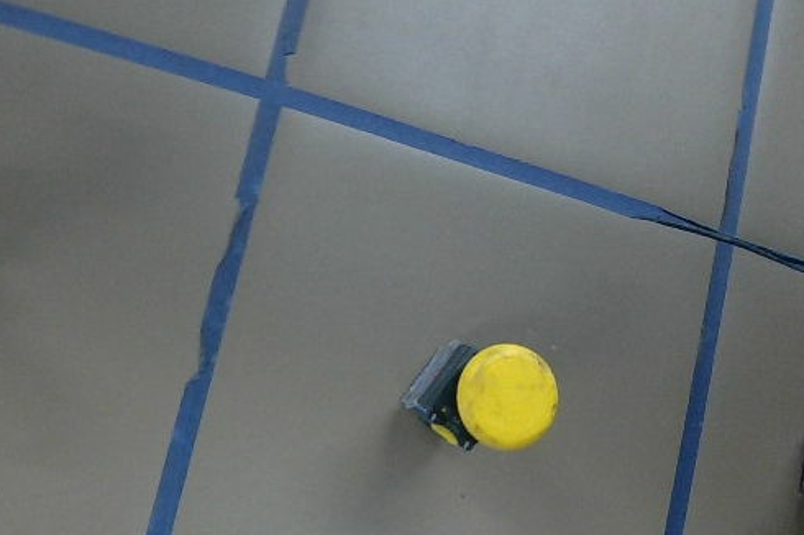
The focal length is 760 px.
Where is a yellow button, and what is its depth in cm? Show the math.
Pixel: (509, 389)
Opposite edges: (507, 343), (507, 448)
Size in pixels = 448 - 343 = 105 px
Actual size: about 3.8 cm
Depth = focal length * actual size / size in pixels = 760 * 3.8 / 105 = 27.5 cm
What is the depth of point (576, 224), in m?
0.372
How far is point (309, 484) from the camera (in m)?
0.333
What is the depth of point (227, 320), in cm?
33.0
